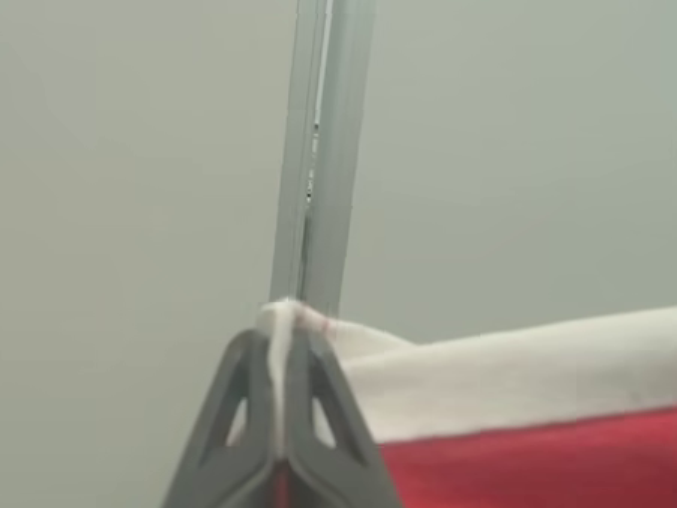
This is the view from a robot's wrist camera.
If I'm looking through this camera, how far away is pixel (529, 185)?
79.4 cm
What's the depth of pixel (446, 265) in this frame?
76.4 cm
What's the distance from my viewpoint to pixel (104, 116)?
57.4 cm
What distance is pixel (622, 158) from the camera at?
84.8 cm
